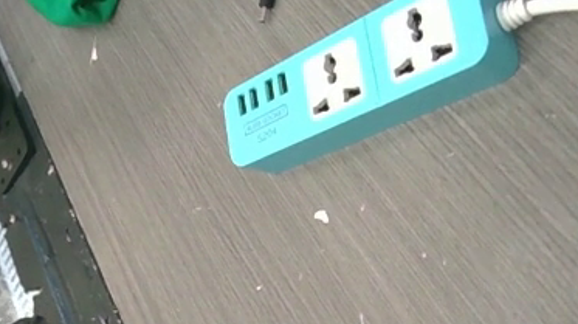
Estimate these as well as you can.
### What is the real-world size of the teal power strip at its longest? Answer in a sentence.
I'd say 157 mm.

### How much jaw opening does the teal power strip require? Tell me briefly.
Around 55 mm, I'd say.

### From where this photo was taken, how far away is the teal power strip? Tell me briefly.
Looks like 309 mm.

